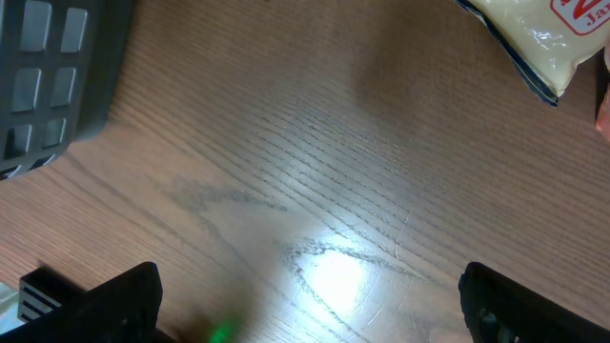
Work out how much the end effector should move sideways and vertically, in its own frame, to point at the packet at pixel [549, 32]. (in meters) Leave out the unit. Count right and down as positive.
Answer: [0.105, -0.068]
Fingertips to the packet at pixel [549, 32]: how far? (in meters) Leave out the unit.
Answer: 0.145
